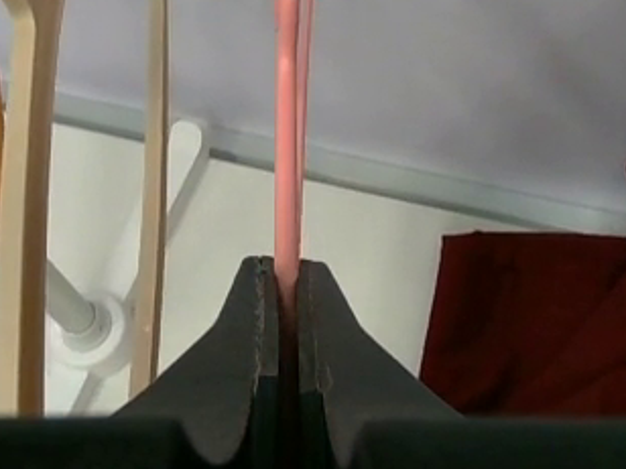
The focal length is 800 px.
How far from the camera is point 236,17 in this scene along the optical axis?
1.713 feet

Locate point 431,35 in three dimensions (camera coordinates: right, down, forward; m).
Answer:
(0.072, -0.121, 0.478)

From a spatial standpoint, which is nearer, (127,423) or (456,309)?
(127,423)

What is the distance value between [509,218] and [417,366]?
0.432ft

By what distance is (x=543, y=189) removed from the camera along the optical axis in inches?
22.98

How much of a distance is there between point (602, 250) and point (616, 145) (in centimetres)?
7.7

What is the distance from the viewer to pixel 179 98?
0.64m

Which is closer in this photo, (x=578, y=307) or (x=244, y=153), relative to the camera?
(x=578, y=307)

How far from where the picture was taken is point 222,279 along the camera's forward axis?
59.2 centimetres

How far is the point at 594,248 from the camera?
0.55 metres

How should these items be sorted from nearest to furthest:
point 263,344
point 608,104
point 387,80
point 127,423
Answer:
1. point 127,423
2. point 263,344
3. point 608,104
4. point 387,80

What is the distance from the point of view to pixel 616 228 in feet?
1.87

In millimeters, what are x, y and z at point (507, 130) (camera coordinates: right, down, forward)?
(132, -71, 539)

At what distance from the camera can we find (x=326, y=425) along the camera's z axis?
0.08m

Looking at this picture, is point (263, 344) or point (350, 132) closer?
point (263, 344)

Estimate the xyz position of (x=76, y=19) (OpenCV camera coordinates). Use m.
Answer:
(-0.180, -0.164, 0.590)

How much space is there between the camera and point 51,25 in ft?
0.71

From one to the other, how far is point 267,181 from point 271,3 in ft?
0.55

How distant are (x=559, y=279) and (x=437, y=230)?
0.09 meters

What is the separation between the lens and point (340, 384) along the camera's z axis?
8.8cm

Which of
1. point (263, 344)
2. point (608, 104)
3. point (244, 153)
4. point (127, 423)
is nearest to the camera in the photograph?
point (127, 423)

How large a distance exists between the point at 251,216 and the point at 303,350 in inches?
20.28

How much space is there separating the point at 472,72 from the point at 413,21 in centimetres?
5.3
